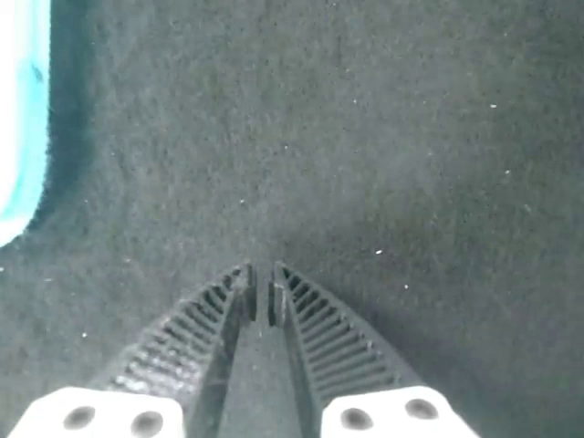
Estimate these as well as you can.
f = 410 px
Prompt: How much distance separates the camera from the surface at column 140, row 313? (in metres) No need to be exact. Number only.
Response: 0.15

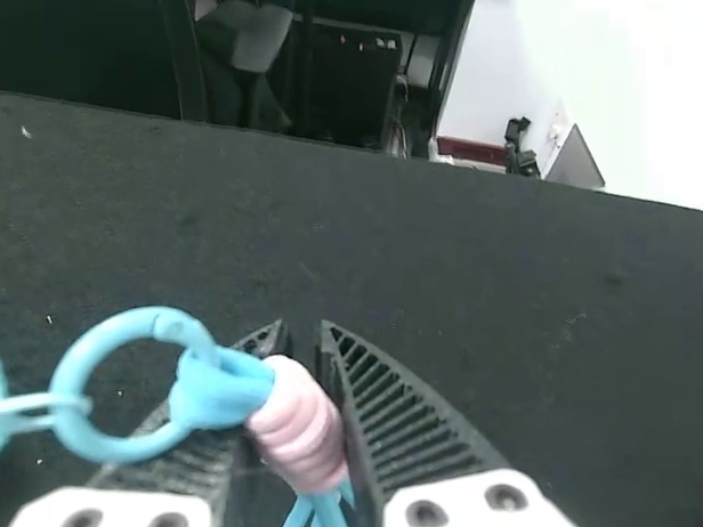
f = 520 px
Prompt: How much distance separates the camera from the surface at column 679, row 459? (in metres) No need to be exact. Number only.
Response: 0.25

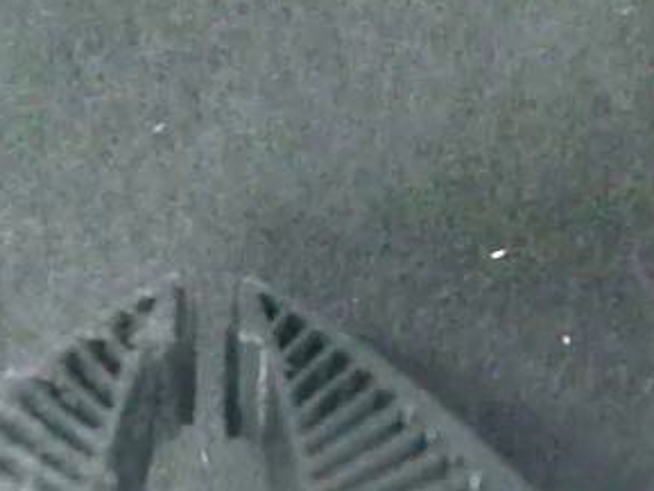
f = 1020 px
Prompt: How much distance separates the camera from the surface at column 372, row 453? (in metres) No need to be exact. Number only.
Response: 0.10

